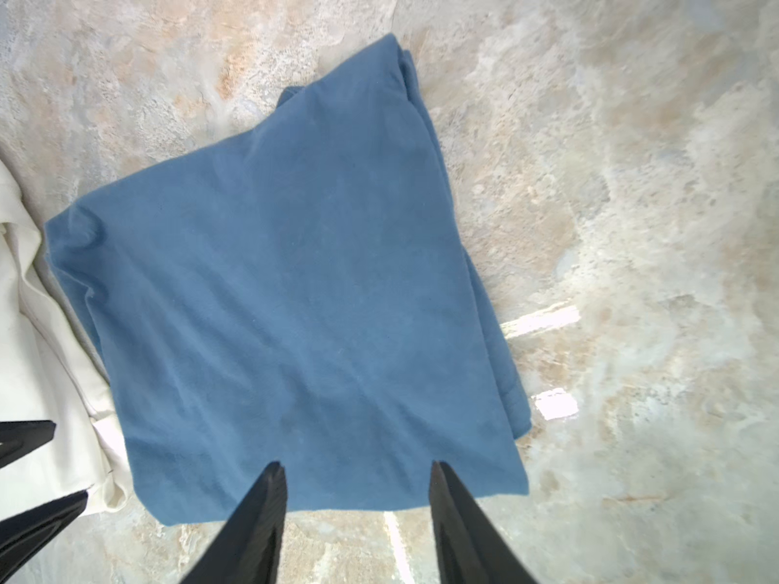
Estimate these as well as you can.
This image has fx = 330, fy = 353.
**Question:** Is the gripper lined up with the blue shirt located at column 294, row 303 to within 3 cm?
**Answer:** no

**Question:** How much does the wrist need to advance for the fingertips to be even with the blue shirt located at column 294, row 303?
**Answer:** 0.100 m

